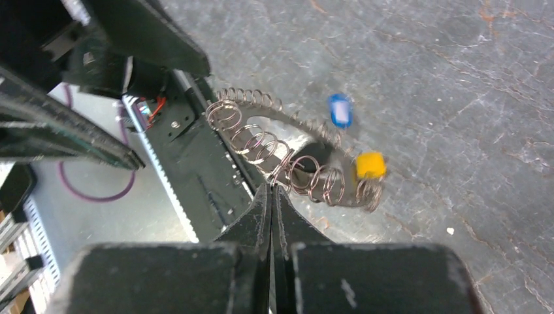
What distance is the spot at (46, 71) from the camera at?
152 mm
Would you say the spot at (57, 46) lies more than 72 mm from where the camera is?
yes
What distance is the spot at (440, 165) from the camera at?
292 mm
